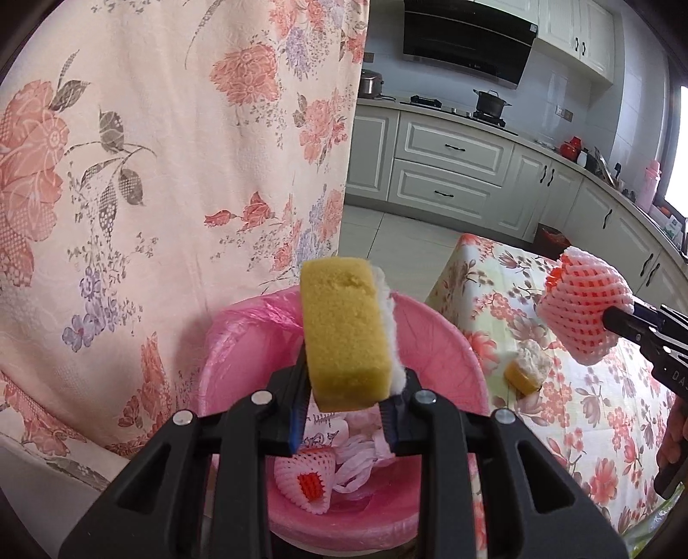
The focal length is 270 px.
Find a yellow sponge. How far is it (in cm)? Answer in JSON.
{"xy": [346, 331], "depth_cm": 7.7}
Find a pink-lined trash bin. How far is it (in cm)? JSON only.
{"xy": [452, 340], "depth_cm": 23.0}
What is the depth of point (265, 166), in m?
0.26
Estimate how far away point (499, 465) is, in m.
0.05
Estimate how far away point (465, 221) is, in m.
1.64
